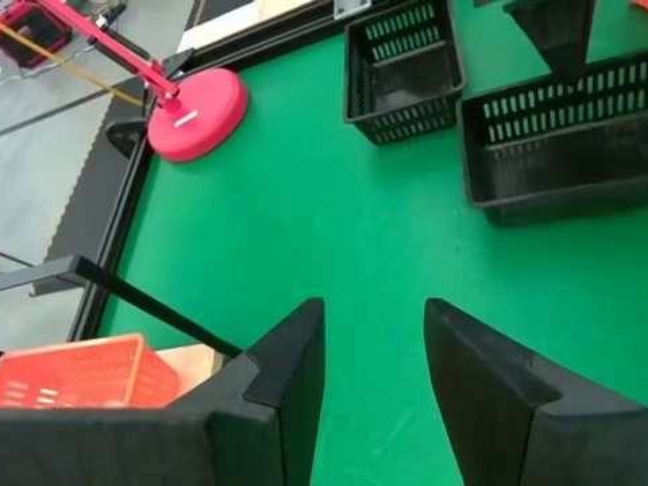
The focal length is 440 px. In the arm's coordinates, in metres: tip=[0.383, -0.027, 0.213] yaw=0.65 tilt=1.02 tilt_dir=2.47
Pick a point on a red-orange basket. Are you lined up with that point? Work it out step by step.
Red-orange basket: at (97, 373)
Going straight down, the gripper lands at: (482, 463)
Offset right in the image ≈ -0.274 m
Offset up in the image ≈ 0.070 m
Image right, in the arm's axes = (cos(yaw), sin(yaw)) = (cos(0.65), sin(0.65)) = (0.796, 0.605)
Image up, in the arm's axes = (-sin(yaw), cos(yaw)) = (-0.605, 0.796)
Move = offset right × image right + offset up × image up = -0.274 × (0.796, 0.605) + 0.070 × (-0.605, 0.796) = (-0.260, -0.110) m
New position = tip + move = (0.383, -0.027) + (-0.260, -0.110) = (0.123, -0.137) m
Length of the move = √((-0.260)² + (-0.110)²) = 0.282 m
Lined up (within 0.02 m)? 0.282 ≥ 0.02, so no
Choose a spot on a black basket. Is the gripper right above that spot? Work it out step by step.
Black basket: at (596, 146)
Going straight down, the gripper lands at: (482, 463)
Offset right in the image ≈ 0.129 m
Offset up in the image ≈ 0.214 m
Image right, in the arm's axes = (cos(yaw), sin(yaw)) = (cos(0.65), sin(0.65)) = (0.796, 0.605)
Image up, in the arm's axes = (-sin(yaw), cos(yaw)) = (-0.605, 0.796)
Move = offset right × image right + offset up × image up = 0.129 × (0.796, 0.605) + 0.214 × (-0.605, 0.796) = (-0.027, 0.248) m
New position = tip + move = (0.383, -0.027) + (-0.027, 0.248) = (0.356, 0.221) m
Length of the move = √((-0.027)² + 0.248²) = 0.249 m
Lined up (within 0.02 m)? 0.249 ≥ 0.02, so no
